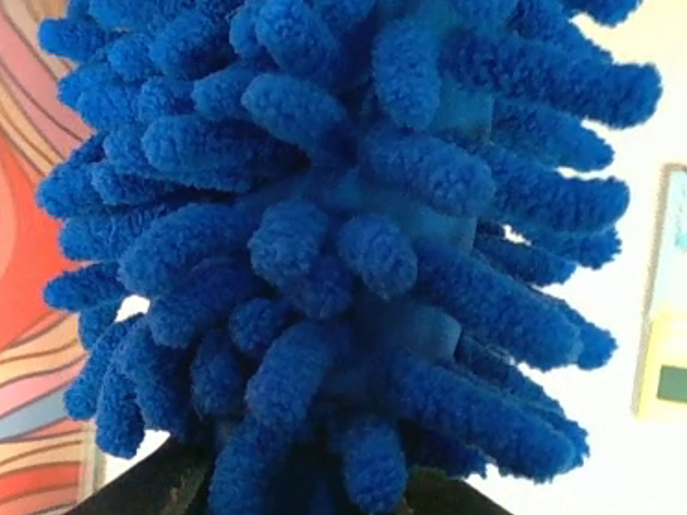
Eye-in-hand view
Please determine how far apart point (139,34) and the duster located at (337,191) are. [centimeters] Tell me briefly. ~4.0 cm
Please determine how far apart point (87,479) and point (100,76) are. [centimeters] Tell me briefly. ~60.3 cm
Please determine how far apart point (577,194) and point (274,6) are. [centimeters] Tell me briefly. ~4.6 cm
